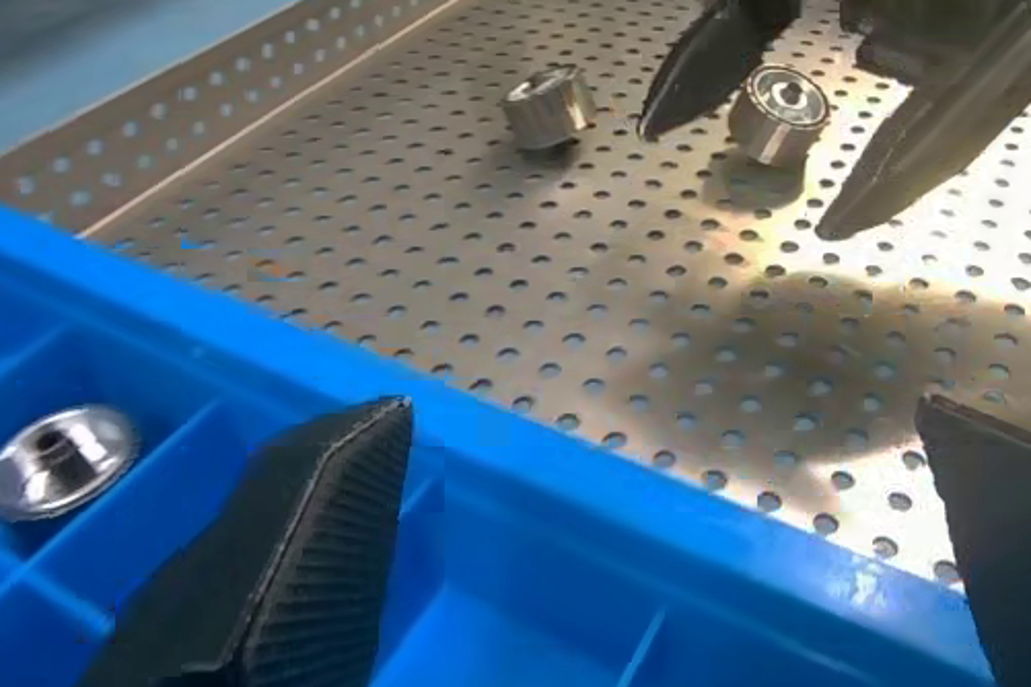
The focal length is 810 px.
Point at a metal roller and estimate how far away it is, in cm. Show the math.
Location: (778, 112)
Endpoints: (753, 159), (801, 75)
Apparent size = √((801 − 753)² + (159 − 75)²) = 97 px
Actual size ≈ 3.9 cm
Depth = focal length × actual size / apparent size = 810 × 3.9 / 97 = 32.6 cm
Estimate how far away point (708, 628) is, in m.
0.141
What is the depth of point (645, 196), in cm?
31.4
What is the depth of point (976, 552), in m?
0.088
